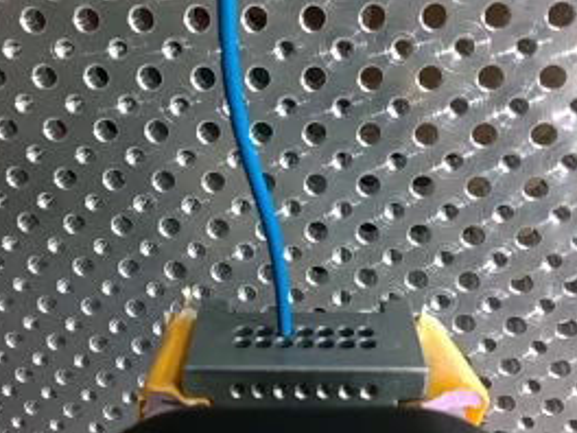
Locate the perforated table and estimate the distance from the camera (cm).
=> x=538, y=182, 24.4 cm
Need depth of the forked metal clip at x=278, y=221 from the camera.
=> Not in the image.
